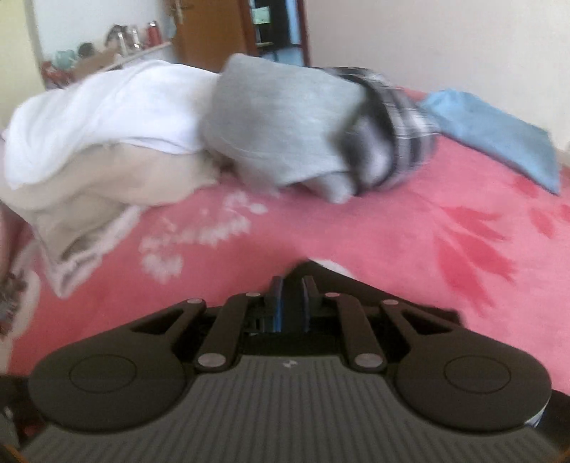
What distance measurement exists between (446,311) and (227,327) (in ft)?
0.55

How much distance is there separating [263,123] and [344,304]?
0.574ft

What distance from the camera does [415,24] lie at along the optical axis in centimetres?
92.8

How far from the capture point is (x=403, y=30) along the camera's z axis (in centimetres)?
100.1

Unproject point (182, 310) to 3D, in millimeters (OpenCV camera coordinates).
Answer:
(-34, 27, 78)

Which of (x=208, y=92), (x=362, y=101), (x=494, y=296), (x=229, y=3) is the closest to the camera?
(x=494, y=296)

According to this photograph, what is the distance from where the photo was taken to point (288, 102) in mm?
207

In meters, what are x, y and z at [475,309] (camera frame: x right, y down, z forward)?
(0.147, 0.065, 0.165)

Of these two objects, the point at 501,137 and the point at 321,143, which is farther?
the point at 501,137

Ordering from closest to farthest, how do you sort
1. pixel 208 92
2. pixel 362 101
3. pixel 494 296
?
1. pixel 494 296
2. pixel 362 101
3. pixel 208 92

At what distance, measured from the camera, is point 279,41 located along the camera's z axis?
2.01 meters

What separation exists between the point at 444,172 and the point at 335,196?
167 millimetres

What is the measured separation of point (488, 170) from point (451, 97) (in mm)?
220

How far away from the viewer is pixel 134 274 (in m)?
0.23

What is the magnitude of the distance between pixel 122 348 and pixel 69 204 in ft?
1.01

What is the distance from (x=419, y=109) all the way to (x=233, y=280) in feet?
0.90

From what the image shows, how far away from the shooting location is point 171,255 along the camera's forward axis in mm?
245

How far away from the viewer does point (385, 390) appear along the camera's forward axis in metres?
0.05

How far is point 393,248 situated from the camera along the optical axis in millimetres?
219

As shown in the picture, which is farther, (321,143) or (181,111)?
(181,111)

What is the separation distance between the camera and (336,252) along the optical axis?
0.739 ft

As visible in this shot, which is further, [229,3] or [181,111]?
[229,3]

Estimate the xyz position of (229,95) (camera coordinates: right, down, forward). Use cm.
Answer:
(-5.8, -12.7, 23.1)
